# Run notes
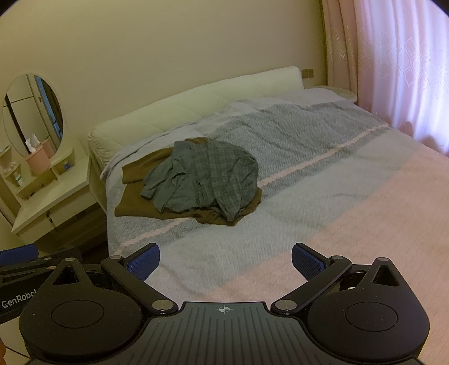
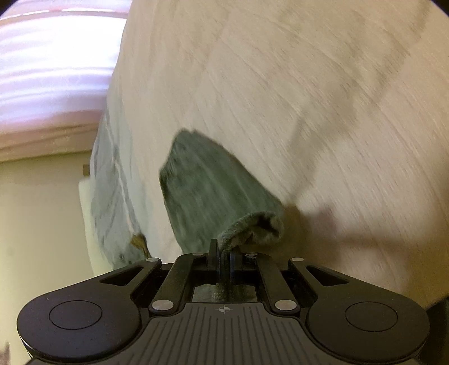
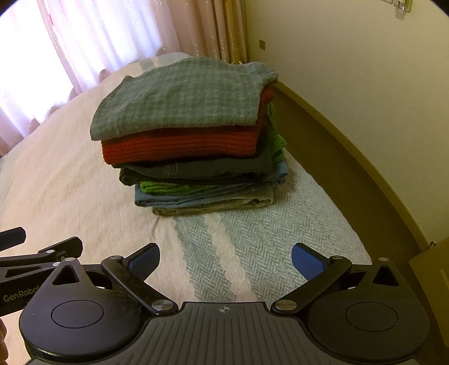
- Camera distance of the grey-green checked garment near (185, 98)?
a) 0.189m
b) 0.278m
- b
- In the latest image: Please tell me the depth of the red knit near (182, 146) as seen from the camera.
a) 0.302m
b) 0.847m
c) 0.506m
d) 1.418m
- a
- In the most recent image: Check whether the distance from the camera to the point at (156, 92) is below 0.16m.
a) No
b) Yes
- a
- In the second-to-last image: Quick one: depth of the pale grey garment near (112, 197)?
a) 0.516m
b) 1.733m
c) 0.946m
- c
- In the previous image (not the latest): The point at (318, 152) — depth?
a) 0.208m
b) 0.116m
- a
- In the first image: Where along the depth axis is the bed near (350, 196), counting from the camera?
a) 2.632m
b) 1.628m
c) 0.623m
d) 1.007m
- c
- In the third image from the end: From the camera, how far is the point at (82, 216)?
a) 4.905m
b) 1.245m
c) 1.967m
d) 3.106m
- b
